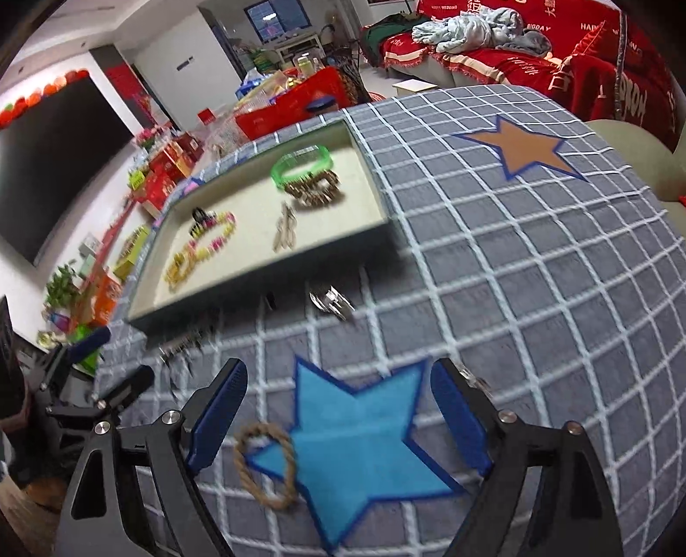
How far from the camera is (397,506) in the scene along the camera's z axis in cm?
10.3

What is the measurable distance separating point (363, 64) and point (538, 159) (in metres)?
3.63

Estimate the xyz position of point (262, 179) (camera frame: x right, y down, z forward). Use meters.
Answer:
(-0.106, -0.132, 0.327)

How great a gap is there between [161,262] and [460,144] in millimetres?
399

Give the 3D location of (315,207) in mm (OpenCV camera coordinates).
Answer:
(-27, -69, 254)

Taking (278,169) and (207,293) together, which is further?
(278,169)

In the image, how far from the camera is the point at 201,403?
0.246ft

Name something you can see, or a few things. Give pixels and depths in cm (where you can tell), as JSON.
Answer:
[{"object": "checked grey desk cloth", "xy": [540, 277], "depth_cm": 14.8}, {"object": "twisted rope ring", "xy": [269, 463]}, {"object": "blue star", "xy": [362, 434], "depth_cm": 13.3}]

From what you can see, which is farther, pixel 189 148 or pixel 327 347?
pixel 189 148

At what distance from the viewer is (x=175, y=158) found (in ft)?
6.58

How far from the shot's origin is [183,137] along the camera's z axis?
2.19 meters

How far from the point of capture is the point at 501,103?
29.2cm

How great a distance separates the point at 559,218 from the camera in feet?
0.54

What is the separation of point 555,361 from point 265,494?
19.8cm

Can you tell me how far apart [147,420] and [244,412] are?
129 millimetres

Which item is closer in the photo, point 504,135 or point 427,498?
point 427,498

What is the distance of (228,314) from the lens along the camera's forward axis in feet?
0.71

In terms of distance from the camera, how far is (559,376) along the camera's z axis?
0.364ft
